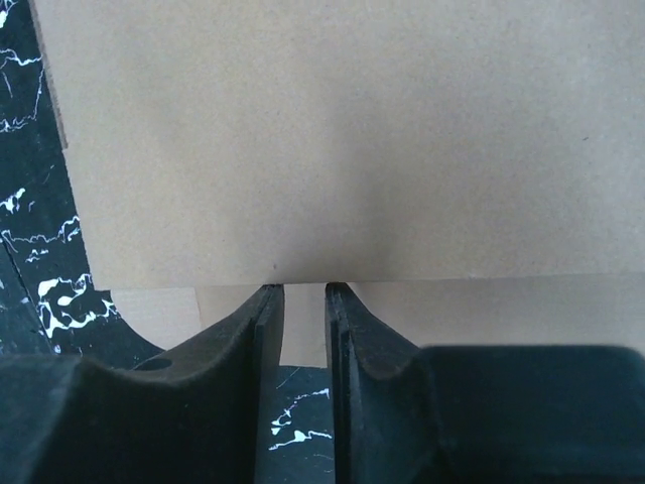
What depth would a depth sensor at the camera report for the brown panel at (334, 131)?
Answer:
0.117m.
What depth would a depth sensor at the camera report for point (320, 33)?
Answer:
0.113m.
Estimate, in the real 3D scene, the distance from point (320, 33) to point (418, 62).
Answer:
0.030m.
